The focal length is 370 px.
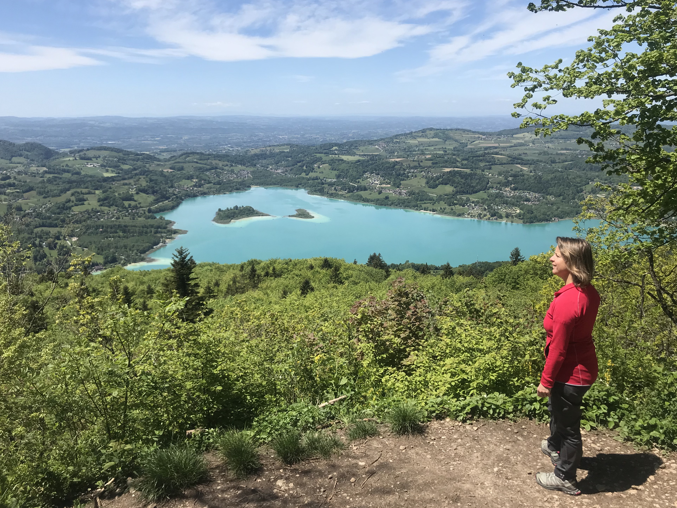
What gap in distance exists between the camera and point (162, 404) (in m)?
4.06

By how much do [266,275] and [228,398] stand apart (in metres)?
46.6

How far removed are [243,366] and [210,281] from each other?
43.0 m

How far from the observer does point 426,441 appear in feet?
12.3

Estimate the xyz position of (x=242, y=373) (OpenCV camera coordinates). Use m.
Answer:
(-1.34, 1.66, 5.07)

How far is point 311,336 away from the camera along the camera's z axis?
22.8ft

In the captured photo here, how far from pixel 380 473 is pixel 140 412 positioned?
105 inches

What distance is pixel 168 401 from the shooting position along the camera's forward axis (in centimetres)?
408

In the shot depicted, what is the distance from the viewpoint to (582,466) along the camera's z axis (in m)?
3.08

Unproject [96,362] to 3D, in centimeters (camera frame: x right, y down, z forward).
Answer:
(-257, 115, 389)

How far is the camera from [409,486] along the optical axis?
3.06m

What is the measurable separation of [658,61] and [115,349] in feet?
23.4

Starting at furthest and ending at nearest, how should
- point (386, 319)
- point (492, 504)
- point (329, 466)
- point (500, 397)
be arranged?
point (386, 319)
point (500, 397)
point (329, 466)
point (492, 504)

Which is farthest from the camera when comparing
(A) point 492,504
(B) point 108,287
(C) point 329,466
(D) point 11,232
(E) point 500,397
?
(B) point 108,287

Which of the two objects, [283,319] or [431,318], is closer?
[431,318]

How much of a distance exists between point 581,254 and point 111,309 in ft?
14.7

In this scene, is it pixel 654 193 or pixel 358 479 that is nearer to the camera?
pixel 358 479

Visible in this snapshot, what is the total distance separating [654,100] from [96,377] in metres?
7.05

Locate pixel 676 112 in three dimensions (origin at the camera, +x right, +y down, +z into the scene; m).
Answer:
(4.04, -1.69, 4.39)

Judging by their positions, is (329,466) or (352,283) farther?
(352,283)

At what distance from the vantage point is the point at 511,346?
4.45 meters

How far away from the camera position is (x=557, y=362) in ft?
8.52

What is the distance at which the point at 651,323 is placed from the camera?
7.03 m
